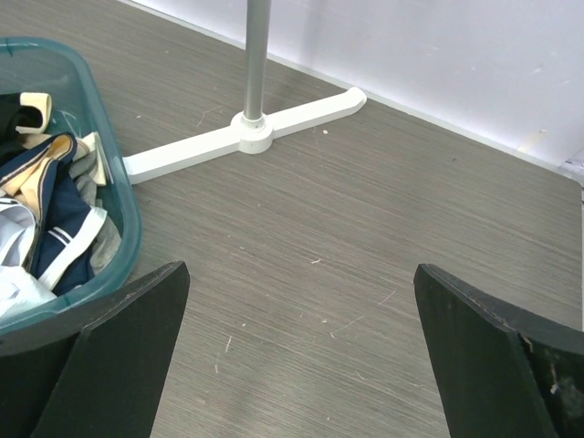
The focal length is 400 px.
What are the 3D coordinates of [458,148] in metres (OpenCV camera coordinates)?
(0.256, -0.109, 0.598)

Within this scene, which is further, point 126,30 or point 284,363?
point 126,30

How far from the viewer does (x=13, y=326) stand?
1.029 feet

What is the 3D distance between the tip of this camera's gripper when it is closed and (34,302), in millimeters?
300

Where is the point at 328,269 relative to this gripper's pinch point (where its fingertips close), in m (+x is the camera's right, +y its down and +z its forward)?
(0.040, 0.040, 0.315)

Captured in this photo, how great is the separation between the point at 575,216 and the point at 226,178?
50.2 centimetres

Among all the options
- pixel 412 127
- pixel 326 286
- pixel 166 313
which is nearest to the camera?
pixel 166 313

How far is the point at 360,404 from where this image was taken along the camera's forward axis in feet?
1.28

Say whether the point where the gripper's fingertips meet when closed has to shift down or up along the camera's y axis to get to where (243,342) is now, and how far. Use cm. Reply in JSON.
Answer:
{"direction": "down", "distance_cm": 10.8}

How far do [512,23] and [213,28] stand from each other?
45.8cm

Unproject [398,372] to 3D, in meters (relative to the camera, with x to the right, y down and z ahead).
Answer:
(0.113, 0.163, 0.411)

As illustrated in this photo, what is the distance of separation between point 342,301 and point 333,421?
12.4 centimetres

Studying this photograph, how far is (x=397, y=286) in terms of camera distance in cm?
46.3

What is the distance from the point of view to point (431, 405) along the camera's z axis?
1.302 feet

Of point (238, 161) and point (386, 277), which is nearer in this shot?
point (386, 277)

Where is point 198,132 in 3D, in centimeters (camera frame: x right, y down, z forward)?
(-12.8, -11.9, 54.9)

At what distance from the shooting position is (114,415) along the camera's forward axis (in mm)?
96

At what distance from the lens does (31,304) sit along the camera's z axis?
0.34 m

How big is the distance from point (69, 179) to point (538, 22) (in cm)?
58.7

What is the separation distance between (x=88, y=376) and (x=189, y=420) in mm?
324

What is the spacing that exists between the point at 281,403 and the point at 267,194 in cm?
24.7

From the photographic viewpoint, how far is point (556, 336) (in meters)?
0.08

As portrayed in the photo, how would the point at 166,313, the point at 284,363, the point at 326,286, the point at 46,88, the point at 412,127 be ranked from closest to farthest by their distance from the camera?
the point at 166,313 → the point at 284,363 → the point at 326,286 → the point at 46,88 → the point at 412,127

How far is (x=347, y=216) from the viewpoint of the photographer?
50.6 centimetres

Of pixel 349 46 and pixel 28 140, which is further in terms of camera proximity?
pixel 349 46

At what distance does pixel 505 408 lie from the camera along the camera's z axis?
0.268ft

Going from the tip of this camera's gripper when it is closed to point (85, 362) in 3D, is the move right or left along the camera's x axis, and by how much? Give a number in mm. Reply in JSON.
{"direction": "left", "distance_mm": 46}
